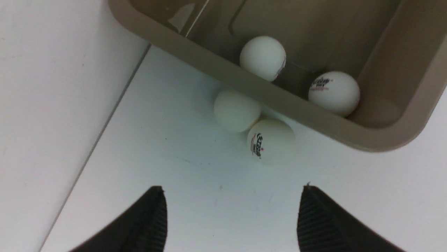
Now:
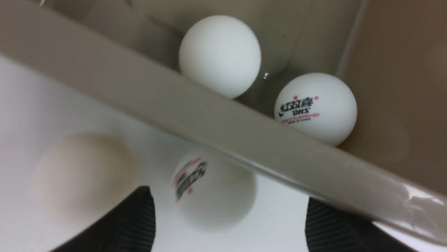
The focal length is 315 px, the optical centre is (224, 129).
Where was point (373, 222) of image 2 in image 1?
on the gripper
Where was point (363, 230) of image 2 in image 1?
on the gripper
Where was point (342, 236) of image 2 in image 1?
on the gripper
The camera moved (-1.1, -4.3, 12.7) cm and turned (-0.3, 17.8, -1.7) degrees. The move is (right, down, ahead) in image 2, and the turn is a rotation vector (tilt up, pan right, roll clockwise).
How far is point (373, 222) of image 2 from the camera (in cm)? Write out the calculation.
In image 1: it moves with the camera, so can't triangulate
Depth: about 8.9 cm
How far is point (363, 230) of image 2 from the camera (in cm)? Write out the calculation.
In image 1: it moves with the camera, so can't triangulate
Depth: about 8.4 cm
